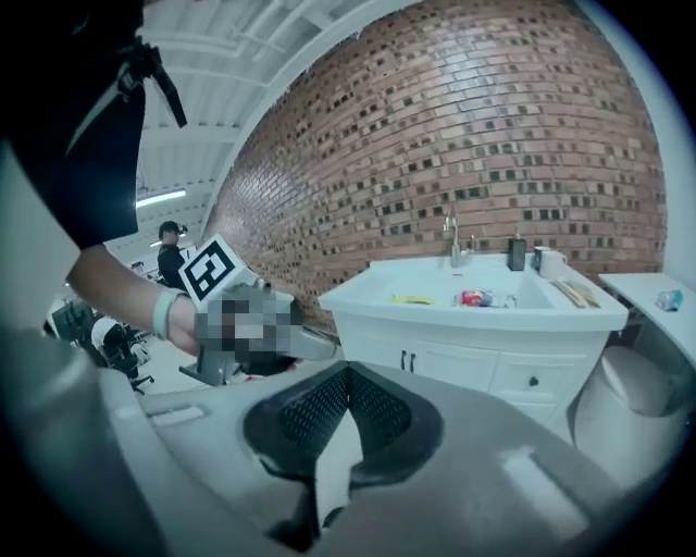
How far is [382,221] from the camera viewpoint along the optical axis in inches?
35.12

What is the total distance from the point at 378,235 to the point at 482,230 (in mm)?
542

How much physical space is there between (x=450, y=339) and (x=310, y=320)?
1.51m

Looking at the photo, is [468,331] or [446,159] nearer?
[468,331]

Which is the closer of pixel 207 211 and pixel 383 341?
pixel 383 341

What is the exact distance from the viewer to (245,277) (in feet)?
0.51

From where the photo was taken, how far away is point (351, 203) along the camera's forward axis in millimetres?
961

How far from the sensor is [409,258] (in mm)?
879

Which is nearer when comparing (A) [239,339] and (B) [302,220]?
(A) [239,339]

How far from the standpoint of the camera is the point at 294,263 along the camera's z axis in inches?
60.56

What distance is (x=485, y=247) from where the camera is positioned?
24.86 inches

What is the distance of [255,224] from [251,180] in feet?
1.70

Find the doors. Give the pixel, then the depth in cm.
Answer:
(448,369), 46.3 cm

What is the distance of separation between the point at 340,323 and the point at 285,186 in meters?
1.24

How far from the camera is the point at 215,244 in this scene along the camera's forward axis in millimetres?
146

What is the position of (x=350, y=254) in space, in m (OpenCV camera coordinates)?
(0.010, -0.186, 1.104)

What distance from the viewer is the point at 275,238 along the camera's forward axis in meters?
1.58

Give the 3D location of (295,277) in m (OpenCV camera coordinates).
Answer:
(-0.545, -0.034, 1.613)
